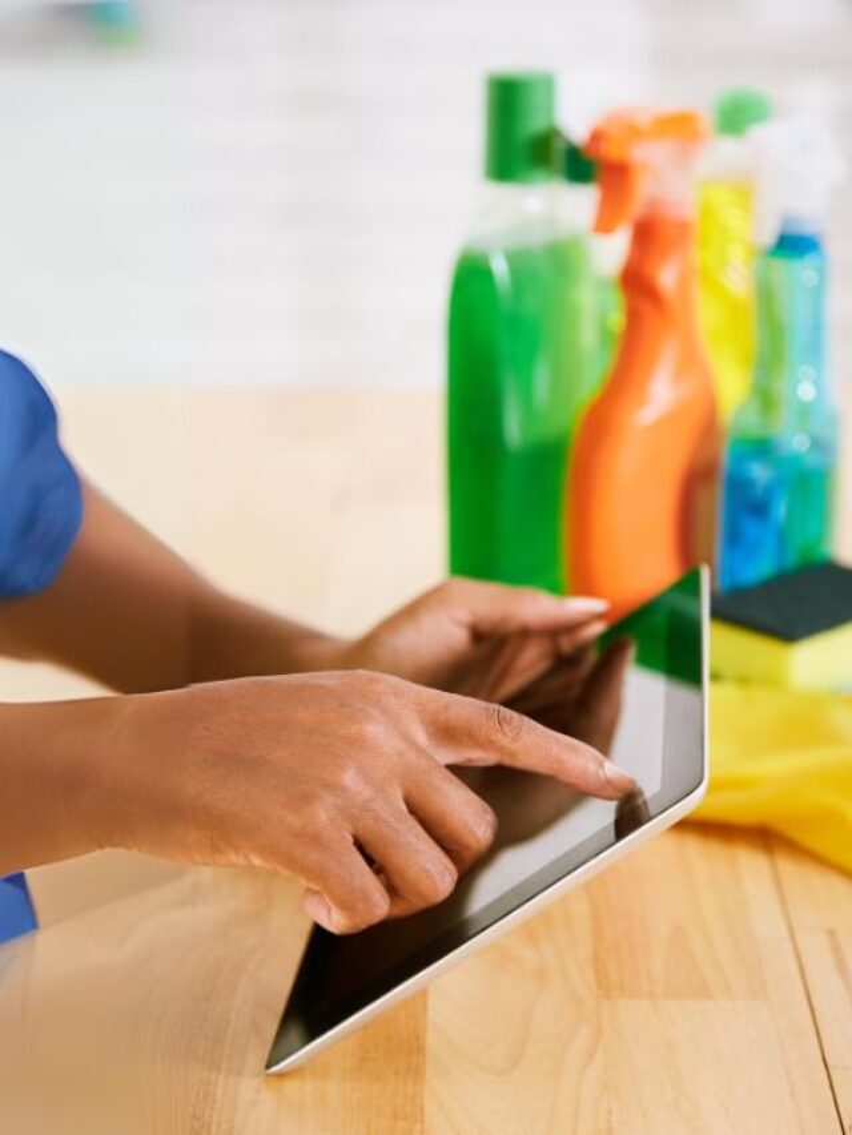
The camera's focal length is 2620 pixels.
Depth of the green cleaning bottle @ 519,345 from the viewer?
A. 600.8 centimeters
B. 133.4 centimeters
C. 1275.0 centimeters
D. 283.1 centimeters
B. 133.4 centimeters
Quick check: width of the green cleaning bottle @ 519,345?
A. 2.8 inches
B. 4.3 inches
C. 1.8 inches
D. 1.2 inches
A. 2.8 inches
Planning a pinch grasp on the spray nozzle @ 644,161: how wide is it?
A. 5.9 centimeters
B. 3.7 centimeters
A. 5.9 centimeters
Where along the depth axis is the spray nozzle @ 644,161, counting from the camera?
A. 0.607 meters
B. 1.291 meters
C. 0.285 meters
B. 1.291 meters
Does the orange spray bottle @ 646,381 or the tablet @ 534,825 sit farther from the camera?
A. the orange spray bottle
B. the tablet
A. the orange spray bottle
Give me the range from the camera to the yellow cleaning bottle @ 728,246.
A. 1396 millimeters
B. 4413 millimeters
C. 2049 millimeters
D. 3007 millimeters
A. 1396 millimeters
